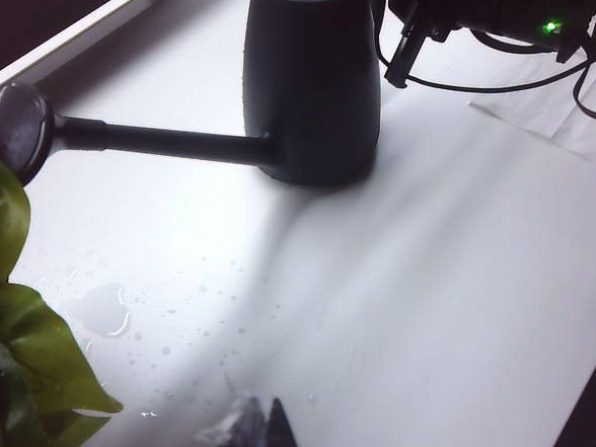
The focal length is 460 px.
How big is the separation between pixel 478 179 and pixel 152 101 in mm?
383

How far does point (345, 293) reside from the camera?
1.339 feet

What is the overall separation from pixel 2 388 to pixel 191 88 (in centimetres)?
45.6

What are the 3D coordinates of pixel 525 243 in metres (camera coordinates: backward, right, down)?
(-0.418, 0.208, 0.019)

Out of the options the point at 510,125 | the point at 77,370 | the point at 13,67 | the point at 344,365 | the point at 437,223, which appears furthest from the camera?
the point at 13,67

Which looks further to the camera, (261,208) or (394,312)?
(261,208)

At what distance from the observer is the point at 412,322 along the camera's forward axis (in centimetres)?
38.8

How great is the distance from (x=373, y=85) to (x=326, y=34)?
0.291 ft

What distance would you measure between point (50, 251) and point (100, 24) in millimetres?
358

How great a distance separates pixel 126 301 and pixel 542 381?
35.8cm

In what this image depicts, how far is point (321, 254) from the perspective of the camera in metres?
0.43

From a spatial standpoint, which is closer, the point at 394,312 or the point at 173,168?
the point at 394,312

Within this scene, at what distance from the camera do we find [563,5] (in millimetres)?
293

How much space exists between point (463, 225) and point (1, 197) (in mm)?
370

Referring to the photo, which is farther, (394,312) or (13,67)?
(13,67)

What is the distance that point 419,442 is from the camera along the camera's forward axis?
340 millimetres

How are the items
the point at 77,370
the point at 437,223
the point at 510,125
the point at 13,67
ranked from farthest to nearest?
the point at 13,67
the point at 510,125
the point at 437,223
the point at 77,370

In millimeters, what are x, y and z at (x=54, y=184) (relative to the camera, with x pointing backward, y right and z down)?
(-504, -262, -41)

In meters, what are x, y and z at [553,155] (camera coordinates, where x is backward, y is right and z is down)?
(-0.467, 0.260, -0.069)

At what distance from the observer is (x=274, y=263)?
43.0 cm

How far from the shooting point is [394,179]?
468mm

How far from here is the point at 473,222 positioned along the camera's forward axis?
434mm

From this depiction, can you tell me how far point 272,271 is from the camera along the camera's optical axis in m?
0.43
